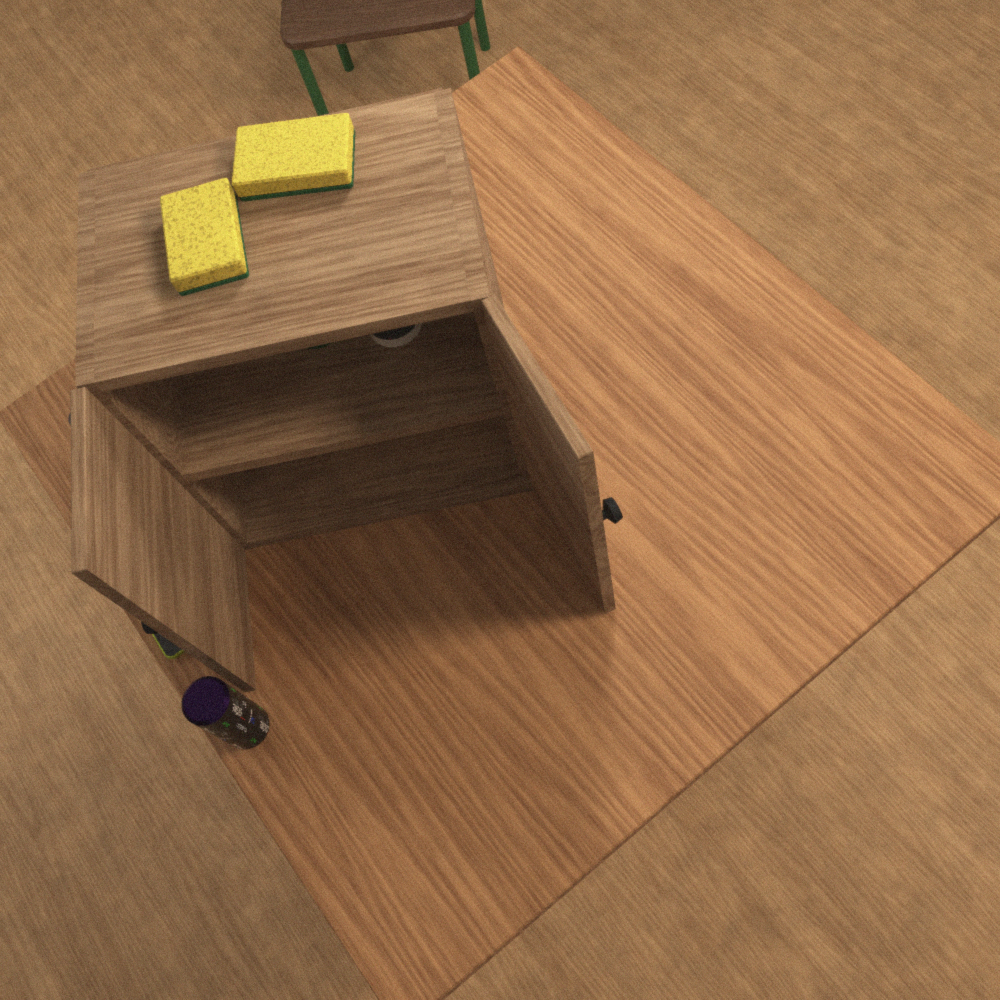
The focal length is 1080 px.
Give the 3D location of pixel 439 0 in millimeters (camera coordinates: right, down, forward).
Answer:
(-133, -1099, 2367)

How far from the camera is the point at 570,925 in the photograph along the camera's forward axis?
1.987 meters

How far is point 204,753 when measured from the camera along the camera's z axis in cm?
222.1

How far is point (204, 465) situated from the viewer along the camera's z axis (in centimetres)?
115.5

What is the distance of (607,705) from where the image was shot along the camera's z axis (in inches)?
47.36

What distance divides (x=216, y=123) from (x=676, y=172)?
1.268 m

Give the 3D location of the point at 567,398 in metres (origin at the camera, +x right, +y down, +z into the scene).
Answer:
(0.086, -0.129, 1.370)

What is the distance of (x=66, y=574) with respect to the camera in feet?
8.005

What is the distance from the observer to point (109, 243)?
1042 mm

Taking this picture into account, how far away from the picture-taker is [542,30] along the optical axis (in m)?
2.916

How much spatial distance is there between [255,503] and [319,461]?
0.314 feet

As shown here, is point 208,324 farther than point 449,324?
No

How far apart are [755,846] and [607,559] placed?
113.1 cm

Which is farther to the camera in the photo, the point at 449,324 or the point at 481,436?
the point at 481,436

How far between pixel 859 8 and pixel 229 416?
7.696ft

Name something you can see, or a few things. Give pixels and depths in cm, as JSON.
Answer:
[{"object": "can", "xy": [225, 712], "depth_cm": 112.8}]

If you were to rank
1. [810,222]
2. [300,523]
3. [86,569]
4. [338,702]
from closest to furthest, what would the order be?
1. [86,569]
2. [338,702]
3. [300,523]
4. [810,222]

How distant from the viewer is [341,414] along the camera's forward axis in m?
1.157
